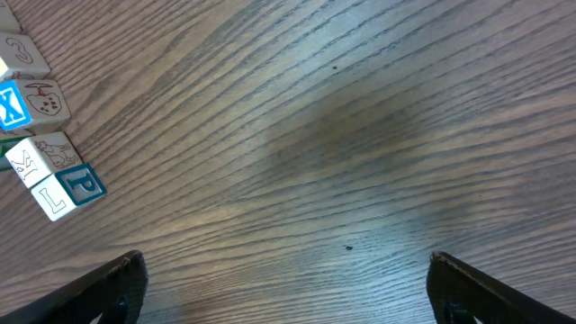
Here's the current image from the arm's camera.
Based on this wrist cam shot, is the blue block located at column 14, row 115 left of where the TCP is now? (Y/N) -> Y.
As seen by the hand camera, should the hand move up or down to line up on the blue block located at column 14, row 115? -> Up.
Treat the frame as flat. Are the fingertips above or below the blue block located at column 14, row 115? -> Below.
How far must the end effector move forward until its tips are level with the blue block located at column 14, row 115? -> 0.123 m.
